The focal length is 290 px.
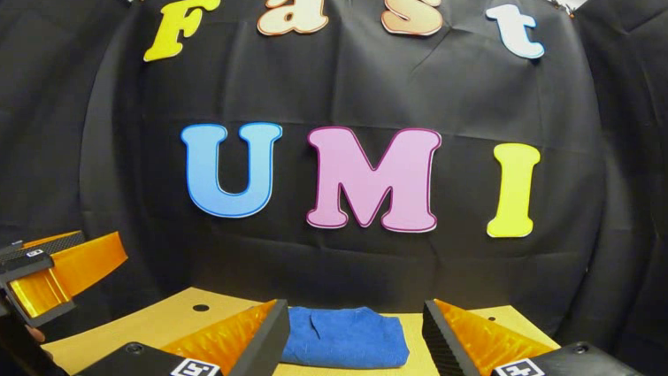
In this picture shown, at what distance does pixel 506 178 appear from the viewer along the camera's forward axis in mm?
736

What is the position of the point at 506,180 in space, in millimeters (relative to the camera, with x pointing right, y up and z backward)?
(515, 20, -737)

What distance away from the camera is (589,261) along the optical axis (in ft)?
2.268

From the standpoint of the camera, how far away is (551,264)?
73.1 centimetres

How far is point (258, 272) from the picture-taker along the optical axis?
85.0 cm

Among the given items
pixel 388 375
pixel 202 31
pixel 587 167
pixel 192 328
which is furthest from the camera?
pixel 202 31

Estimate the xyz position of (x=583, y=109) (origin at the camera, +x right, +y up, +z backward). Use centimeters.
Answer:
(89.0, 31.5, -68.1)

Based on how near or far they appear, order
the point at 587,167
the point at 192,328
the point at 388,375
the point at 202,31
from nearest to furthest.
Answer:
the point at 388,375 → the point at 192,328 → the point at 587,167 → the point at 202,31

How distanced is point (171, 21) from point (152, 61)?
217 millimetres

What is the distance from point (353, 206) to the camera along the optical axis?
787 mm

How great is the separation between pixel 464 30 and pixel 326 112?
57.3cm

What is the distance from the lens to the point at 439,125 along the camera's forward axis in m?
0.753

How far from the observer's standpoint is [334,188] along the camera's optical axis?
78.8 centimetres

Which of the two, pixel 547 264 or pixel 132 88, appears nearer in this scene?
pixel 547 264

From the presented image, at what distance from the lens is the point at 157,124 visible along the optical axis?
0.846 metres

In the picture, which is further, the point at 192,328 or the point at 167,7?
the point at 167,7

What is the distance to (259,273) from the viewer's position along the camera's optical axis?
850mm

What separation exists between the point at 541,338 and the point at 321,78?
1076 mm

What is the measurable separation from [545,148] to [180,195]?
1.211m

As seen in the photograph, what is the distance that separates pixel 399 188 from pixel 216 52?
796 mm

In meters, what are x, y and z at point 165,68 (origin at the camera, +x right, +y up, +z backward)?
(-0.647, 0.495, -0.836)

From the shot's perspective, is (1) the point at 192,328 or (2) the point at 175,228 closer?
(1) the point at 192,328

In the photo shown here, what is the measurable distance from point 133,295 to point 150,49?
3.635ft
